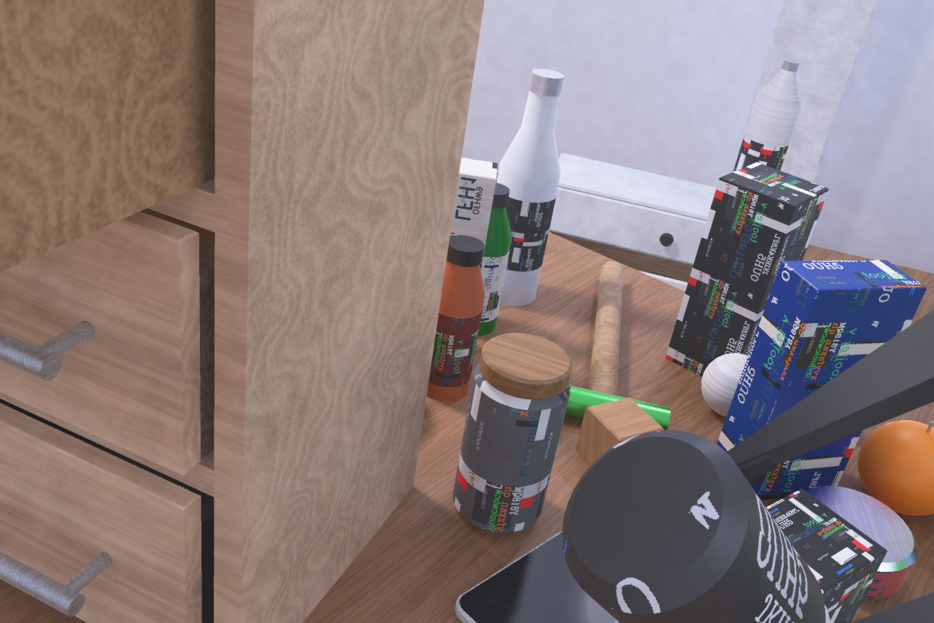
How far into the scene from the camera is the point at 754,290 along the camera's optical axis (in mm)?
777

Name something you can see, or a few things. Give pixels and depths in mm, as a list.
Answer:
- bottle (531, 187): 843 mm
- box (742, 261): 777 mm

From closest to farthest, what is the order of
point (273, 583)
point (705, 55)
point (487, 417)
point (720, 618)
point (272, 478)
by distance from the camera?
point (720, 618) → point (272, 478) → point (273, 583) → point (487, 417) → point (705, 55)

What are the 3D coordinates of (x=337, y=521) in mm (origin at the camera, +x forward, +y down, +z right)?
(529, 125, -77)

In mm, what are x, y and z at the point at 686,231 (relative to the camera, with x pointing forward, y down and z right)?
(1803, -162, 445)

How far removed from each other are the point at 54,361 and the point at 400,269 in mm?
191

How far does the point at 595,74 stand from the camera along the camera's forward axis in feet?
10.058

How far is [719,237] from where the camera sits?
784mm

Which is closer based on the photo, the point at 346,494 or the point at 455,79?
the point at 455,79

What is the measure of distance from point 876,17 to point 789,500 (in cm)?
265.0

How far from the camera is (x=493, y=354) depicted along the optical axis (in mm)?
574

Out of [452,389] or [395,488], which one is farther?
[452,389]

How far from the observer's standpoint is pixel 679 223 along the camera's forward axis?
1799mm

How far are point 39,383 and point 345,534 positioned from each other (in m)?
0.210

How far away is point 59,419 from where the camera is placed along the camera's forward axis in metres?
0.443

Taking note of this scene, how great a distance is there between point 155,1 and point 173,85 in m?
0.031

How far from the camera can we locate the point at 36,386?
1.375 ft

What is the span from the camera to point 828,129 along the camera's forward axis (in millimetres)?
2544
